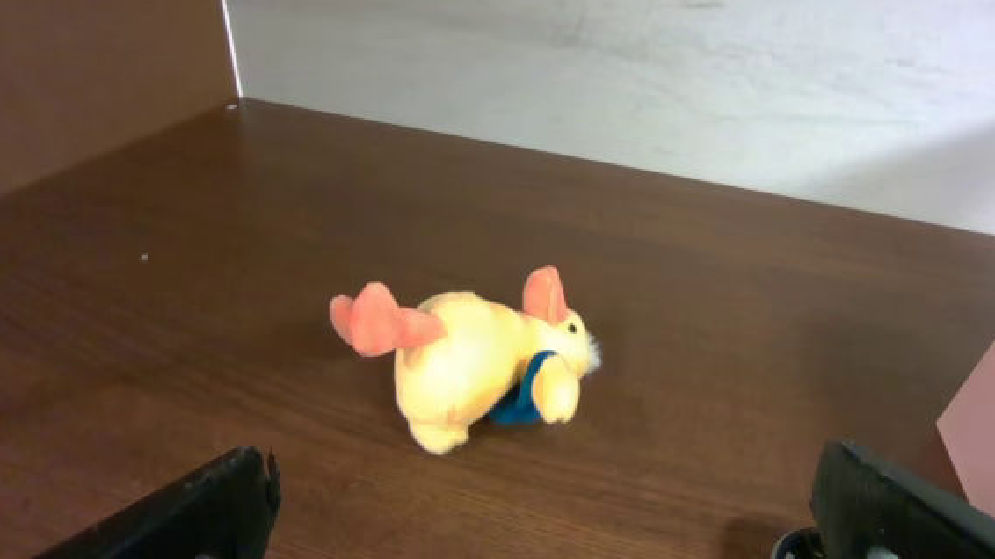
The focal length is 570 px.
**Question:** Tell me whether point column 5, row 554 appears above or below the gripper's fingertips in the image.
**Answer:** below

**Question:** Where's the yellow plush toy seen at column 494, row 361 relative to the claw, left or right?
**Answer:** left

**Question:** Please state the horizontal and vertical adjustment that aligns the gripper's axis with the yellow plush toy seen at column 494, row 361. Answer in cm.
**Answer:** left by 2.7 cm, down by 9.0 cm

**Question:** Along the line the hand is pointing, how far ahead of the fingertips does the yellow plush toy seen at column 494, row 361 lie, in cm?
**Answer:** about 16.1 cm

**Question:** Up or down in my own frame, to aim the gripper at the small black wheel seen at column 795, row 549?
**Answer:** down

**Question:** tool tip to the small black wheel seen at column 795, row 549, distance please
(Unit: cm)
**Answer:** about 19.8 cm

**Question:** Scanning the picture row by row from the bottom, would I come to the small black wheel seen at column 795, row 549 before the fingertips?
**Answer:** yes

